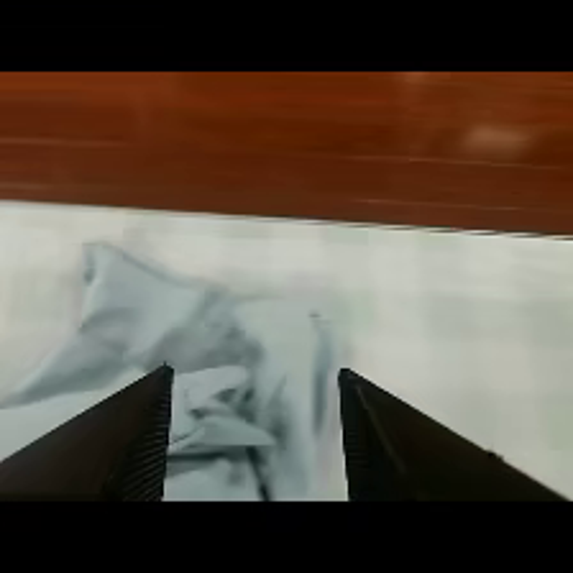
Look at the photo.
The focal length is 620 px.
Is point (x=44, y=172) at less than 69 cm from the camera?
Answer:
yes
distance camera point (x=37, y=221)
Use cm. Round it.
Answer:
About 49 cm from the camera.
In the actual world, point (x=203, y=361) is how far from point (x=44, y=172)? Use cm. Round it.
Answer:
It's about 19 cm.
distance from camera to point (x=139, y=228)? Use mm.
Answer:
Its depth is about 487 mm.
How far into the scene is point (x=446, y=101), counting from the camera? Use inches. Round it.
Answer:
Roughly 14 in from the viewpoint.
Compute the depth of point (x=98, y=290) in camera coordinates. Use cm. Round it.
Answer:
Around 45 cm.
